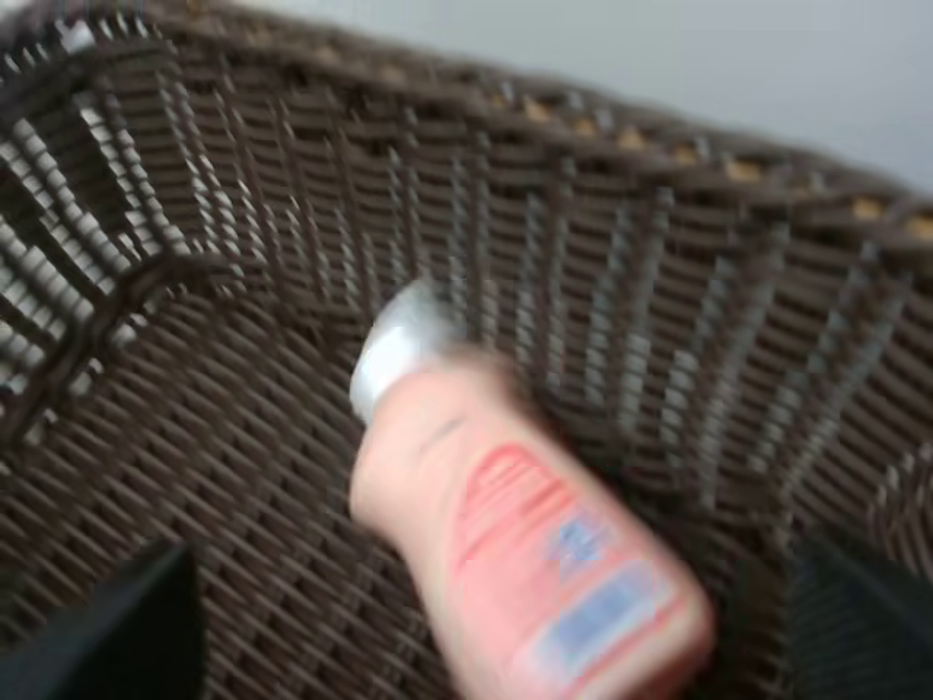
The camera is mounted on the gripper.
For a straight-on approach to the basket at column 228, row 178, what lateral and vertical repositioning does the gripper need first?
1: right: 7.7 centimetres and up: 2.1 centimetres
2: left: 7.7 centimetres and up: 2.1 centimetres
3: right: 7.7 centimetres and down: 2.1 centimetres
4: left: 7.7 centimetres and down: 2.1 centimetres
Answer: 2
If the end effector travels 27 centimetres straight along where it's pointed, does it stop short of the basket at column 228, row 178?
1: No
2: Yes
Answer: 1
